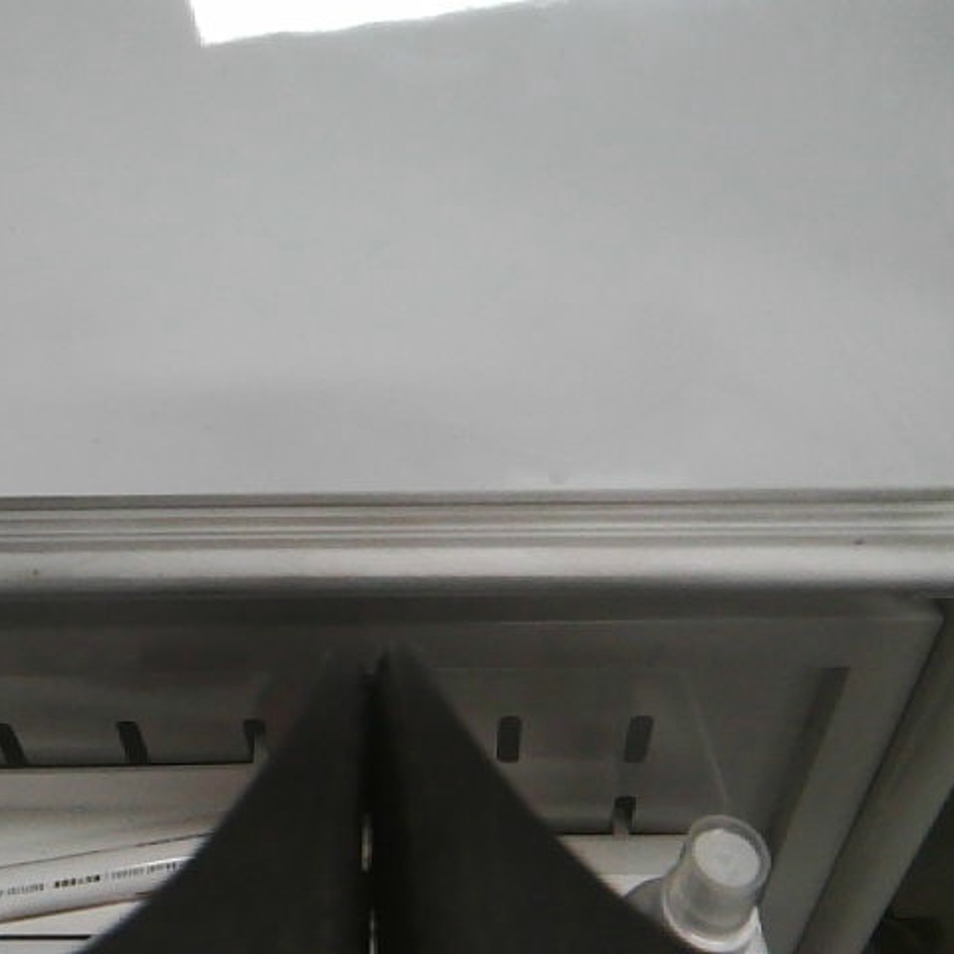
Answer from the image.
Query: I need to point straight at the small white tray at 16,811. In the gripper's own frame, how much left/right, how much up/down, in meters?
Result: The gripper should go 0.119m to the left and 0.153m down.
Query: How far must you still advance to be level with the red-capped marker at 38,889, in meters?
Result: 0.132m from the fingertips.
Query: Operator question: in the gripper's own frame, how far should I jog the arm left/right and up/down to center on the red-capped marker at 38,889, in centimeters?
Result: Move 10.1cm to the left and 15.3cm down.
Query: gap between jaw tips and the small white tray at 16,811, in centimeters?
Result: Something like 25.4cm.
